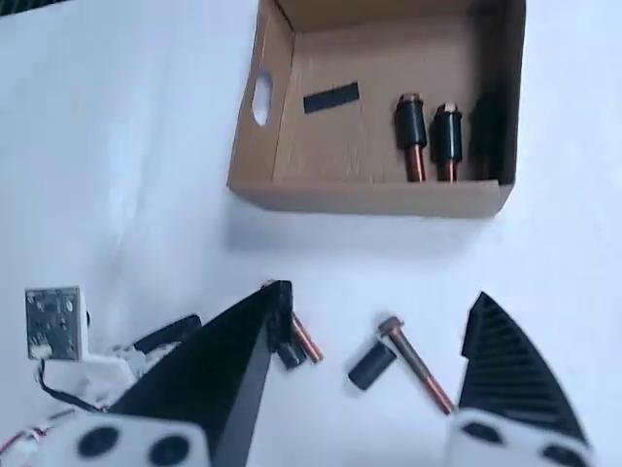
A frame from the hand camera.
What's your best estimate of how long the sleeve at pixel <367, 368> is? About 1.4 inches
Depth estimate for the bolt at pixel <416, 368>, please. About 11.6 inches
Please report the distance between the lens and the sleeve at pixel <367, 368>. About 12.0 inches
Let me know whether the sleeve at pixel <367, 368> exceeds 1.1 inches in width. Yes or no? No
